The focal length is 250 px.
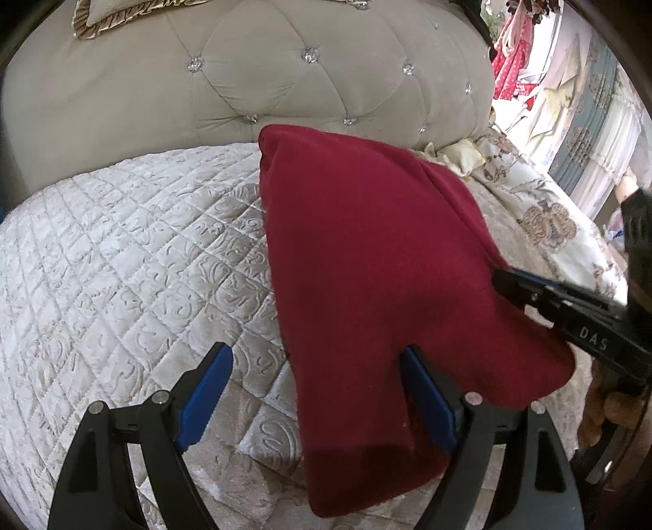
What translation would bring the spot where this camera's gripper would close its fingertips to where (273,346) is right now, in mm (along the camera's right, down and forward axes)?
(-25, 7, 15)

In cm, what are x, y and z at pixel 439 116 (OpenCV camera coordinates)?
(23.6, -30.8, 36.0)

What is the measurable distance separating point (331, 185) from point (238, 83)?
0.843 feet

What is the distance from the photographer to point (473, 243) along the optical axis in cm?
16.3

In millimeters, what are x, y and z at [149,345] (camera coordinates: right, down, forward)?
(-107, 44, 130)

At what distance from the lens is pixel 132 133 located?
0.821ft

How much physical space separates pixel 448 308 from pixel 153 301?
192mm

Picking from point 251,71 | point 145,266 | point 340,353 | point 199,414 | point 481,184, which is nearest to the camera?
point 199,414

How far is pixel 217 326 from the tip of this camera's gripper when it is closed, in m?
0.064

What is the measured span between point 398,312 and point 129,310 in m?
0.175

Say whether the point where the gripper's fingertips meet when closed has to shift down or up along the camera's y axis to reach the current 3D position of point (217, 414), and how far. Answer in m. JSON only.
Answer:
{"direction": "down", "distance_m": 0.040}

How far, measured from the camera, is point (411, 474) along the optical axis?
80 mm

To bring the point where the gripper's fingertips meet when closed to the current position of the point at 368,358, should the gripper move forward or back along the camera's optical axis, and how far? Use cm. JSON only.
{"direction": "back", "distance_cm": 2.5}

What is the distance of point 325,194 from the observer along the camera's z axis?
5.59 inches

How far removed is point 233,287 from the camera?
166mm

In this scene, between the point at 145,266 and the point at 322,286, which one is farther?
the point at 145,266

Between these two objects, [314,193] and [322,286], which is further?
[314,193]

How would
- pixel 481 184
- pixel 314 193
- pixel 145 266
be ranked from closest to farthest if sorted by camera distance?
pixel 314 193 < pixel 145 266 < pixel 481 184

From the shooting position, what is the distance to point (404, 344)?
0.367ft

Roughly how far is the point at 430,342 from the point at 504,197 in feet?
1.610

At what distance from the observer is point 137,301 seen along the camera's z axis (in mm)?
146

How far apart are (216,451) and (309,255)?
0.385 feet

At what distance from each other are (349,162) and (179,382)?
0.558ft

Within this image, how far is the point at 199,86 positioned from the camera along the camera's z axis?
0.780 ft

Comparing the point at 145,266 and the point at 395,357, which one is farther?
the point at 145,266

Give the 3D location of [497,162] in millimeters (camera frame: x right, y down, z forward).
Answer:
(419, -267, 416)

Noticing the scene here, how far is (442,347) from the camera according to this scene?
0.384ft
